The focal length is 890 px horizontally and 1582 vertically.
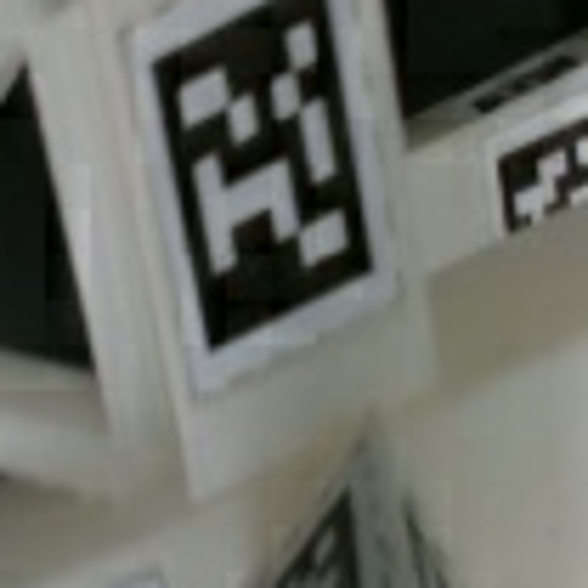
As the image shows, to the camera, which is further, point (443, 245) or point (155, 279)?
point (443, 245)

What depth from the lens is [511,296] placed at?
0.388 ft

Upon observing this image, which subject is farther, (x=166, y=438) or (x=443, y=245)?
(x=443, y=245)

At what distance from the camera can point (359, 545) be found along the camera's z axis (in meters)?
0.09

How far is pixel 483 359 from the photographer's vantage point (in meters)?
0.11

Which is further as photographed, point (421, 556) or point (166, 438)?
point (166, 438)

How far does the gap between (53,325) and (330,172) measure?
127mm

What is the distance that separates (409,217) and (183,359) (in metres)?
0.03

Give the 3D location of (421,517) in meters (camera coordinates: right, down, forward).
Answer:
(0.014, 0.014, 0.097)

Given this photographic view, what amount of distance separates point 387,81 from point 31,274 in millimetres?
132

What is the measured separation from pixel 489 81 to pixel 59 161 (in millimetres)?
122

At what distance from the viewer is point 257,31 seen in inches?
4.00

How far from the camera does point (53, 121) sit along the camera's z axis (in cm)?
11.1

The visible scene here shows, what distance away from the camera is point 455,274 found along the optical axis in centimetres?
13.1

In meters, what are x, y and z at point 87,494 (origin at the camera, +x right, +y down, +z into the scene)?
(-0.028, 0.015, 0.122)

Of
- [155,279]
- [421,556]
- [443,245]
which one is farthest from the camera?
[443,245]

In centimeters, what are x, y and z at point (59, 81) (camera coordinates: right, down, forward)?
(-2.9, -1.4, 11.0)

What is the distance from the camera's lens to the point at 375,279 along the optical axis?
0.347ft

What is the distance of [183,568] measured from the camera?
0.364ft

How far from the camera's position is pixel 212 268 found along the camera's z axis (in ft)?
0.35

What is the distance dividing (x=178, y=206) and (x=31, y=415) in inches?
1.18

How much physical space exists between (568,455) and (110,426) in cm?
5.9

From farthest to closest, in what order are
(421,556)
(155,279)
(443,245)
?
(443,245) > (155,279) > (421,556)
